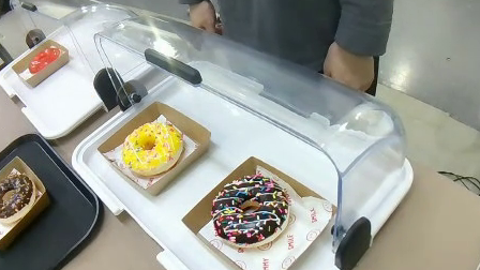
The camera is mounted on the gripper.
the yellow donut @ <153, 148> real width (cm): 9.1
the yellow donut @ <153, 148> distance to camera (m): 0.567
